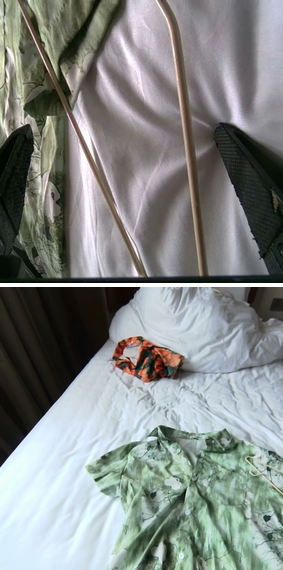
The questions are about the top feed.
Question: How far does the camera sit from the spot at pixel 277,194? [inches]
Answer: Looks like 3.0 in.

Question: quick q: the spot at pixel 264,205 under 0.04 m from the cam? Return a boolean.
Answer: false

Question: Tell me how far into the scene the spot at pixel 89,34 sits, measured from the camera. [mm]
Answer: The camera is 155 mm from the spot at pixel 89,34.

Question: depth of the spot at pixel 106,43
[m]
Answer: 0.147 m.

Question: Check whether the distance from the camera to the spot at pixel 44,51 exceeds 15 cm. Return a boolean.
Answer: true

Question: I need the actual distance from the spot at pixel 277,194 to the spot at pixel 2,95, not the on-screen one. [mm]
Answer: Around 317 mm.

